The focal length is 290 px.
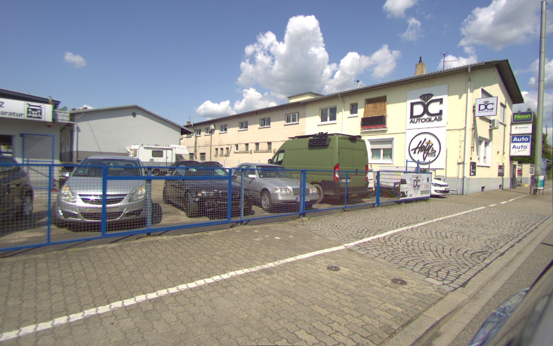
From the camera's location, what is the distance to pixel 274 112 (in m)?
30.2

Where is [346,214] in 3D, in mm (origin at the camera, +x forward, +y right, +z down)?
(8369, 2141, 1275)

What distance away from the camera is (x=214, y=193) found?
23.3 ft

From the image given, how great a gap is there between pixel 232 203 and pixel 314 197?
2617mm

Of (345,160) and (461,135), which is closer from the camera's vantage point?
(345,160)

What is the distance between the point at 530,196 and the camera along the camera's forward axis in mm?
16699

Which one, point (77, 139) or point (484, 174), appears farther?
point (77, 139)

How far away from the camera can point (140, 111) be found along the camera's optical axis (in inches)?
1258

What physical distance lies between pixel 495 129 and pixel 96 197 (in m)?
23.9

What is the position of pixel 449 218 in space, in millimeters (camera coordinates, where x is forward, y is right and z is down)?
(8383, 5184, 1363)

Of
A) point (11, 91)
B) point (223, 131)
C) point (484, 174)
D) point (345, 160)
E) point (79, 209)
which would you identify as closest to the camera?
point (79, 209)

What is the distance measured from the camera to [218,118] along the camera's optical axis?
37.7 m

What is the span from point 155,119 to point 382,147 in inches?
984

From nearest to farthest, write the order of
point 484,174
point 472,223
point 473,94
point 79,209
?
point 79,209 → point 472,223 → point 473,94 → point 484,174

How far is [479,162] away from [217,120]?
30.1 meters

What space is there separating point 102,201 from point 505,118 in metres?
27.4

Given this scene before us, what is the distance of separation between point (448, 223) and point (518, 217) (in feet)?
11.2

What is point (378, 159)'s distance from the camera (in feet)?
69.9

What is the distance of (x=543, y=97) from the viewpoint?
18500 millimetres

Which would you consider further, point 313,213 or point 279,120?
point 279,120

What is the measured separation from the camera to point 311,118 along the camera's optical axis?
26146mm

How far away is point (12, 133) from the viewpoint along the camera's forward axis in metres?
10.8

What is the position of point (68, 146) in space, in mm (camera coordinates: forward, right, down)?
(32113, -22938, -2519)
